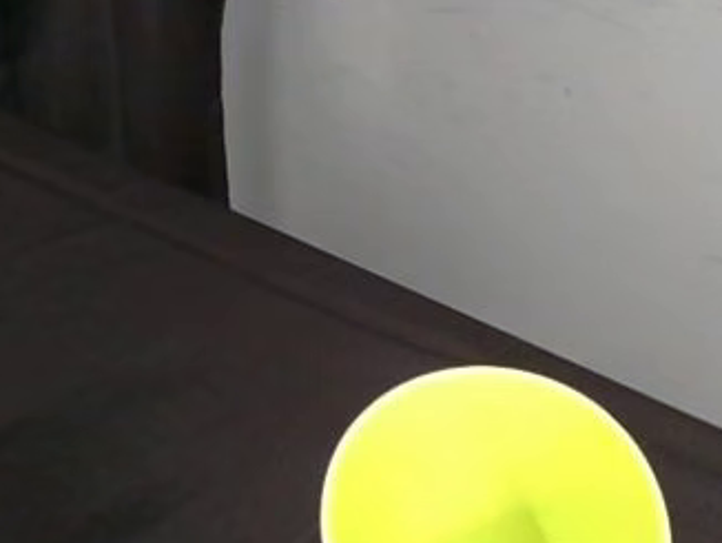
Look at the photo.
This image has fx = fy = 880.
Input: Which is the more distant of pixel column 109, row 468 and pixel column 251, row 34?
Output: pixel column 251, row 34
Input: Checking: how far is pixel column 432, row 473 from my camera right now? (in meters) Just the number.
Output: 0.171
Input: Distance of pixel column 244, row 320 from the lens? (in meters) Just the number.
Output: 0.479
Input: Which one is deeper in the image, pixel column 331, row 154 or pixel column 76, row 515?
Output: pixel column 331, row 154
